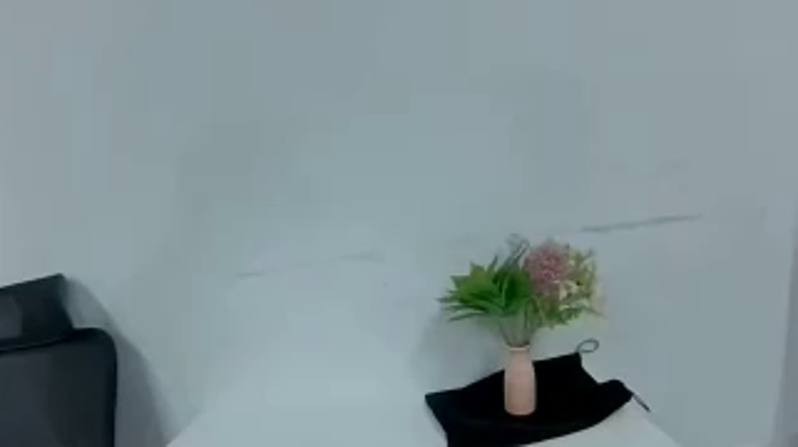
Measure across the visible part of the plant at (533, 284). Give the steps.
True span ≈ 24.2 cm
Edge pixels: (462, 319), (592, 257)
Span in the image = √((592 - 462)² + (319 - 257)²) = 144 px
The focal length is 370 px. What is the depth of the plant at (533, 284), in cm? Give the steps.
Distance from the camera = focal length × true span / span in the image = 370 × 24.2 / 144 = 62.2 cm
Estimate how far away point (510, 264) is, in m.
0.606
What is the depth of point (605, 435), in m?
0.507
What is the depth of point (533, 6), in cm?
62.3
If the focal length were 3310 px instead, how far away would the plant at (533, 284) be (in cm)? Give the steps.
Distance from the camera = focal length × true span / span in the image = 3310 × 24.2 / 144 = 556.3 cm
